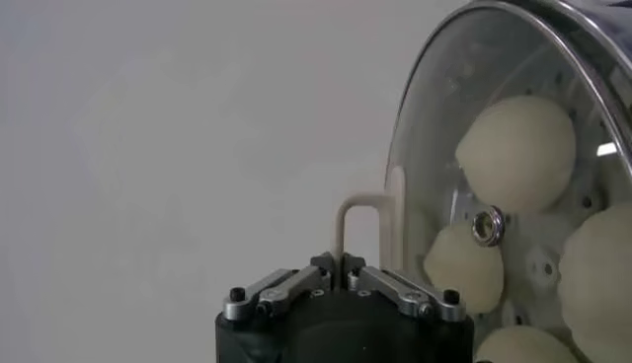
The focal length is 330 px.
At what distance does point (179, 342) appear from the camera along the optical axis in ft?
1.540

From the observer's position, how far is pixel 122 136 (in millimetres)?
492

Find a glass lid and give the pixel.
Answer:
[464,128]

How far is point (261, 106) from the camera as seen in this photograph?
49.9 cm

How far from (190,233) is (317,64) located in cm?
32.4

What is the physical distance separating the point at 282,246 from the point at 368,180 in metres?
0.163

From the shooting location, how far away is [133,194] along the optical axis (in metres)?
0.489

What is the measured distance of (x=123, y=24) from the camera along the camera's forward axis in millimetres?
500

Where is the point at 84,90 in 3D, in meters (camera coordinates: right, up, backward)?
(-0.358, 0.142, -0.493)

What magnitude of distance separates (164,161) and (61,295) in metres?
0.250

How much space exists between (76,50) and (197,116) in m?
0.215

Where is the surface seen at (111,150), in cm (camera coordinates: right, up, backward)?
(-31.5, 4.9, -49.1)

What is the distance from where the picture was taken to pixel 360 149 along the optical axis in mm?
501

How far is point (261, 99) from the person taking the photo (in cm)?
50.0

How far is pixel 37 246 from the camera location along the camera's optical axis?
48.4 centimetres
